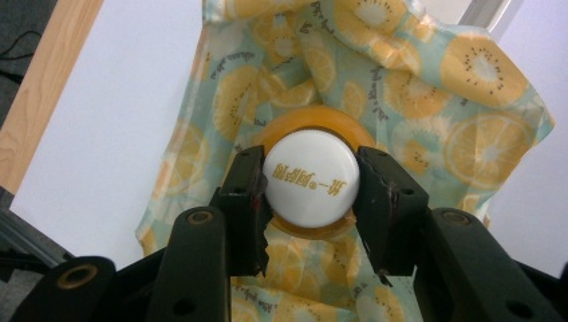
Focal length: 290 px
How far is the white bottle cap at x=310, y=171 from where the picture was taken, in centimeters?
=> 9.5 centimeters
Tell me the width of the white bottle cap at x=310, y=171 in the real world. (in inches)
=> 1.2 inches
